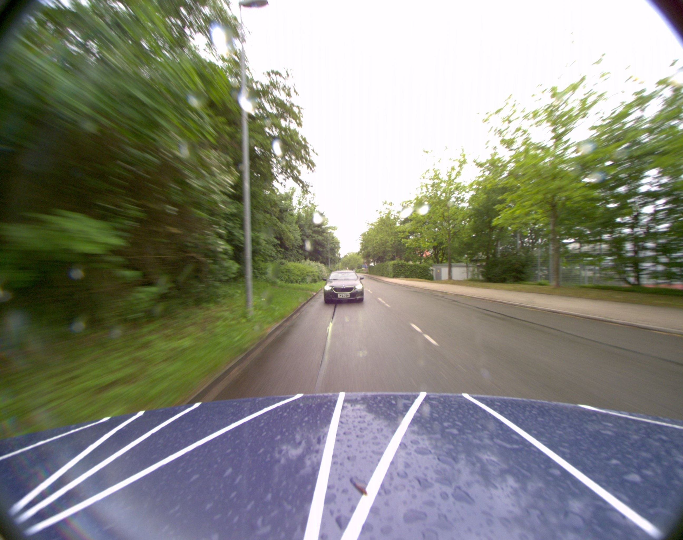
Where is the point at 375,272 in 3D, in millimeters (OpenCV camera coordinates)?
(7685, 6, 56059)

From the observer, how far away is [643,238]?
1020 cm

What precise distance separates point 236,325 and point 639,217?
17162 millimetres

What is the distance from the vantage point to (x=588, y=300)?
387 inches

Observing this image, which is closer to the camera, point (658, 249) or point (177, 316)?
point (177, 316)

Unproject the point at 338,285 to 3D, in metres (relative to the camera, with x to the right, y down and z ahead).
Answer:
(-0.22, 0.58, 11.06)

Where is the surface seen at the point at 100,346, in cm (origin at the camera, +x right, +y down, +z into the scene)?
(-446, 136, 441)

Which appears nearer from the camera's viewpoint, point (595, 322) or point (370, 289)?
point (595, 322)

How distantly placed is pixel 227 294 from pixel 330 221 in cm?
7131

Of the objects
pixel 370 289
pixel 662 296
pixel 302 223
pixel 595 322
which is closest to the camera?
pixel 595 322

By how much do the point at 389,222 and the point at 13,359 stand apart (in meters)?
39.6

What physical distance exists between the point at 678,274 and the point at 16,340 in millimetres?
19744

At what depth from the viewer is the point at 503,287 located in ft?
51.3

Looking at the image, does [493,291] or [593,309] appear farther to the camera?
[493,291]

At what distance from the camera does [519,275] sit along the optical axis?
17.4 metres

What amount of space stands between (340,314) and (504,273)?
1537 centimetres

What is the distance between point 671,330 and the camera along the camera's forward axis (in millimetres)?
5858

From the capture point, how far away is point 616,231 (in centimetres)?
1297

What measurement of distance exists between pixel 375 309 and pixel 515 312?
4920mm

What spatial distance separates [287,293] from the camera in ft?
41.6

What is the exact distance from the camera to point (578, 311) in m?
8.31

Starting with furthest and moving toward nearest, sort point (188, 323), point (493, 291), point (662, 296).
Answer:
point (493, 291) → point (662, 296) → point (188, 323)

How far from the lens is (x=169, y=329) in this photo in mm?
5658
